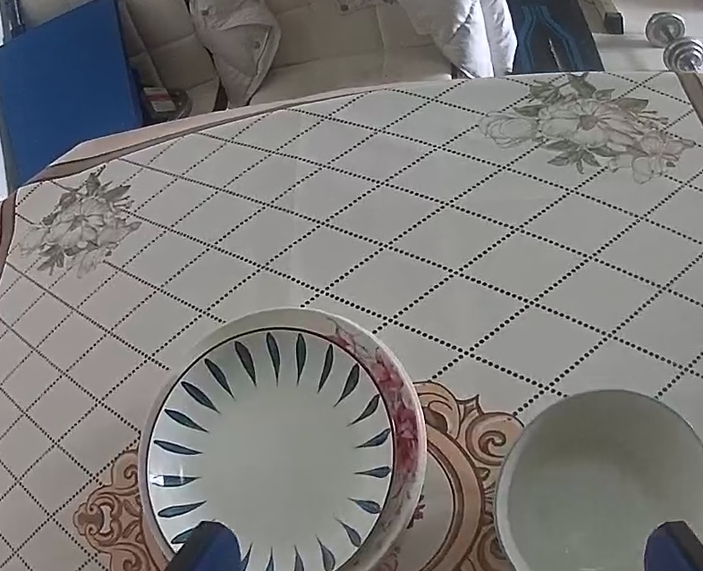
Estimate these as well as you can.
Please identify which of the plain white bowl at (605, 510) and the point at (473, 1) is nearest the camera.
[A] the plain white bowl at (605, 510)
[B] the point at (473, 1)
A
I want to know how far the table at (345, 210) is from the camera.
[A] 12 inches
[B] 8 inches
[C] 19 inches
C
For my depth test, please say which of the point at (194, 20) and the point at (393, 273) is the farther object.
[A] the point at (194, 20)
[B] the point at (393, 273)
A
In this image, is the point at (447, 244) over 40 inches away from the camera?
[A] No
[B] Yes
A
Next, the distance between the table at (345, 210) and the point at (472, 9).
[A] 40 inches
[B] 97 inches
[C] 26 inches
[D] 63 inches
C
